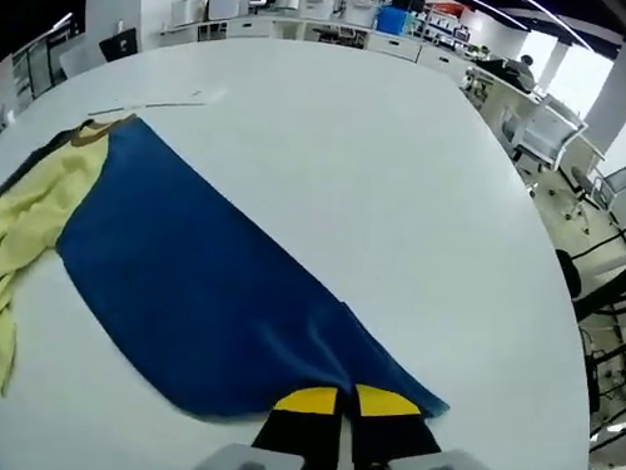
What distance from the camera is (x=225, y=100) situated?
0.313 metres

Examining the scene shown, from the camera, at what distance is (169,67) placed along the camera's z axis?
472 millimetres

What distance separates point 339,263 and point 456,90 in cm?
62.3

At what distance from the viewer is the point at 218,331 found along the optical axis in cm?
12.2

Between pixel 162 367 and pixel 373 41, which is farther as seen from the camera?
pixel 373 41

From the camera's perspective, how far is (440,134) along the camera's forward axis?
0.309m

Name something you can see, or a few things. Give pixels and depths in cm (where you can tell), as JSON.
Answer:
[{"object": "yellow-green cloth", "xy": [5, 255]}, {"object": "blue panel", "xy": [193, 280], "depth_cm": 14.3}]

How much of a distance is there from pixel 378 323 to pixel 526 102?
8.197 feet

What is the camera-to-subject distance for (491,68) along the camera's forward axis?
5.048ft

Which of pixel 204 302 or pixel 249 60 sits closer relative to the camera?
pixel 204 302

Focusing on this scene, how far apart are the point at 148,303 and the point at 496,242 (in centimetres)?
26.7

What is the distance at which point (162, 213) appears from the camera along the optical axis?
6.80 inches

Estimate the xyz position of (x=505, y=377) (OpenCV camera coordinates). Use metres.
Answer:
(0.120, 0.089, 0.115)

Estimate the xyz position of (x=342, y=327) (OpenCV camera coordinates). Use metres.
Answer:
(0.014, 0.046, 0.125)

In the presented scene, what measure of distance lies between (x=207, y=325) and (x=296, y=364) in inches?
1.98

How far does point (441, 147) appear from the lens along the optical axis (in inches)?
11.19

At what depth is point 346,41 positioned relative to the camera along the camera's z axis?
11.120ft

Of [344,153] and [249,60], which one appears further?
[249,60]
